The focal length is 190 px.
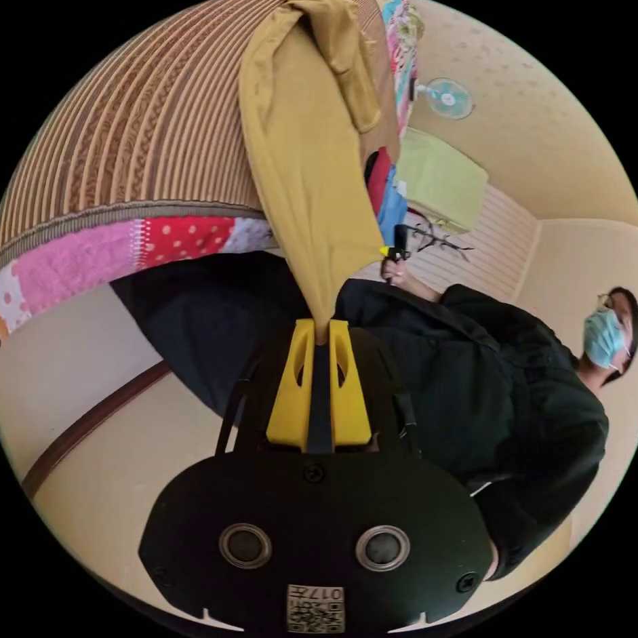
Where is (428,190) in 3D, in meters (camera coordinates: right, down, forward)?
(1.306, -1.560, 1.757)

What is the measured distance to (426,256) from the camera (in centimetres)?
241.2

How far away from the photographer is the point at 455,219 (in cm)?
184.6

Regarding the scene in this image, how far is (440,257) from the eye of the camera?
2340 millimetres

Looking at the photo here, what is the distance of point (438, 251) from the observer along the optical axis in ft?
7.611

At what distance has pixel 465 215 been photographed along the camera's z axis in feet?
5.832

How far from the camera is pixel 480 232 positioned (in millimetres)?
1983

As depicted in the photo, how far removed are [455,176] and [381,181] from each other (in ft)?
6.754

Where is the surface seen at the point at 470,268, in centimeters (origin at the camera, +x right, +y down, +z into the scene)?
(222.5, -76.6, 222.7)

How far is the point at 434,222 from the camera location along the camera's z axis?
7.011ft

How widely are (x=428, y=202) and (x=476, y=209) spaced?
0.700 metres

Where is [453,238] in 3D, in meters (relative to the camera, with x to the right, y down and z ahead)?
(1.900, -1.152, 2.173)

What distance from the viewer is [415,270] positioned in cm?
252.1

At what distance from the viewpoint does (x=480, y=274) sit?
7.191 feet
